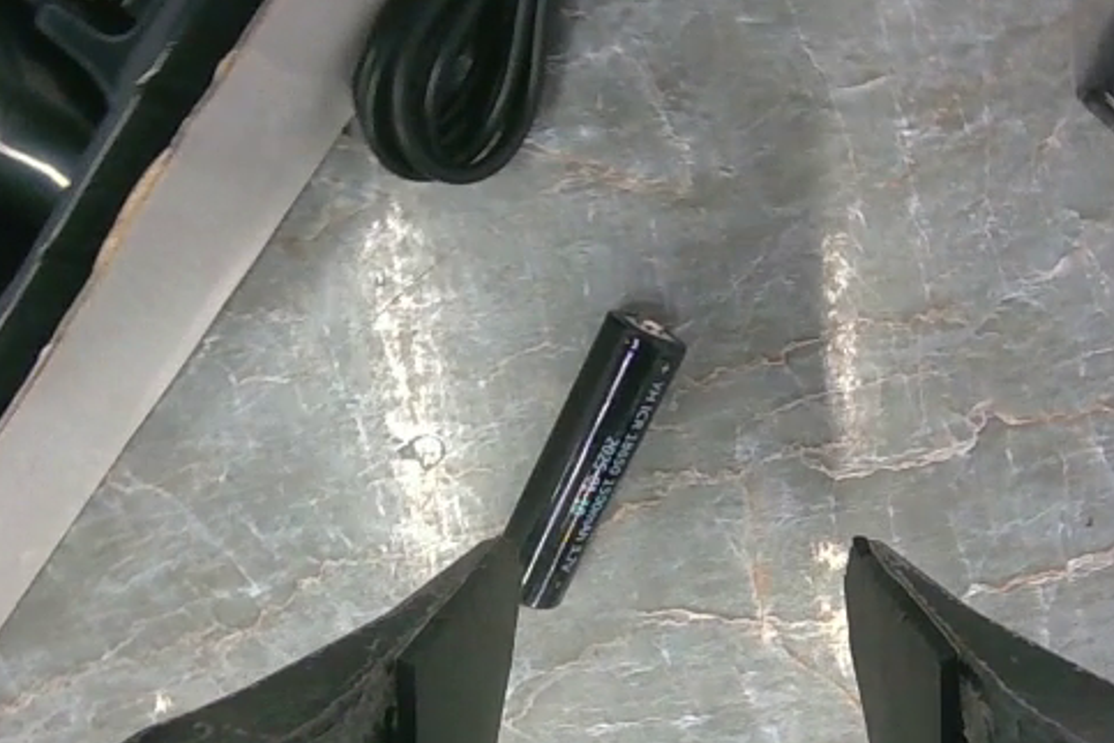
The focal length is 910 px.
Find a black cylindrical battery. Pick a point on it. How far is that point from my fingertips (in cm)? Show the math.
Where the fingertips would meet: at (682, 559), depth ~ 14.9 cm
Black cylindrical battery: at (623, 379), depth ~ 18.2 cm
Forward = object depth - fingertip depth = 18.2 - 14.9 = 3.3 cm
Right of the fingertips ~ -1.2 cm
Down from the fingertips ~ -3.2 cm
Straight-line distance = sqrt(forward**2 + right**2 + down**2) = sqrt(3.3**2 + (-1.2)**2 + (-3.2)**2) = 4.8 cm
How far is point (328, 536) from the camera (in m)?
0.209
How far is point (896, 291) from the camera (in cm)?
19.4
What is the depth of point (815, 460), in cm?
20.4
